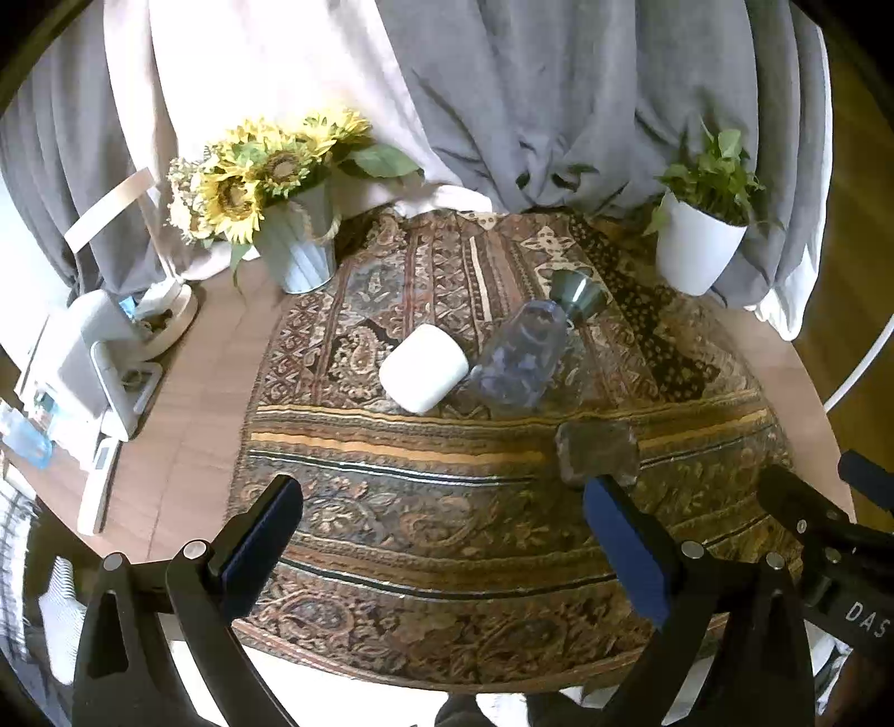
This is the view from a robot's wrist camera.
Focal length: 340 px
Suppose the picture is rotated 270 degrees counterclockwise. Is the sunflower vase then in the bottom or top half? top
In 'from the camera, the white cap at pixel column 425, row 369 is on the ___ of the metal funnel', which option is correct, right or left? left
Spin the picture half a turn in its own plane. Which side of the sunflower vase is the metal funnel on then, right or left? left
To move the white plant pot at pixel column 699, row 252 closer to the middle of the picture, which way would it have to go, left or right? left
